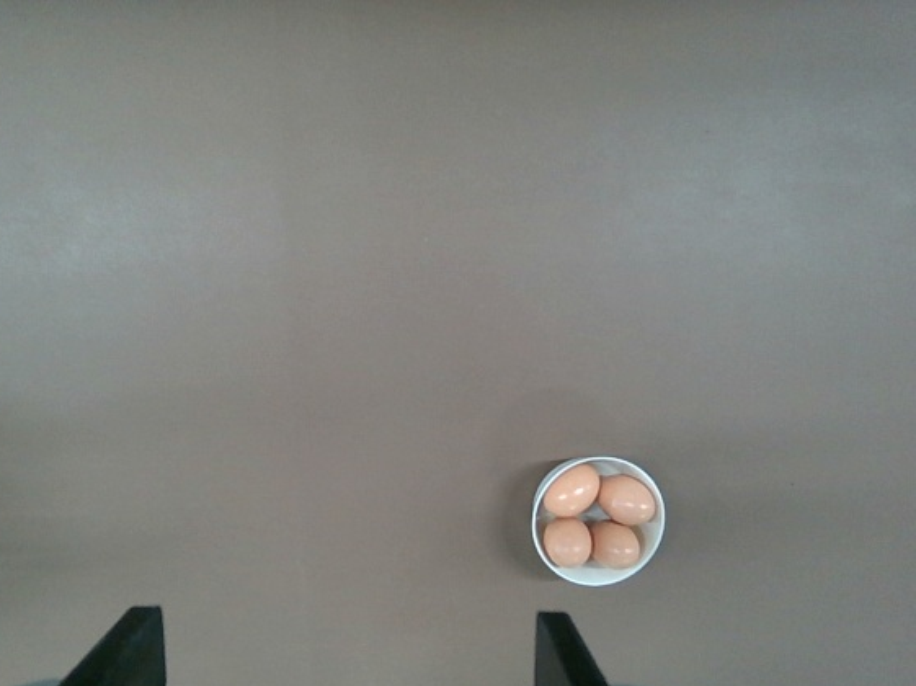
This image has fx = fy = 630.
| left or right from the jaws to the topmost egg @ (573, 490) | Right. |
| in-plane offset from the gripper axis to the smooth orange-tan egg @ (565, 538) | 16.5 centimetres to the right / 11.5 centimetres down. |
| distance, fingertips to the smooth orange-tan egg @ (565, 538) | 43.9 centimetres. |
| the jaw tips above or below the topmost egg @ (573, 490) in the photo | Below. |
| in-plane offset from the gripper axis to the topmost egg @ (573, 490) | 17.1 centimetres to the right / 7.2 centimetres down. |
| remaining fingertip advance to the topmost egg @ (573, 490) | 39.1 centimetres. |
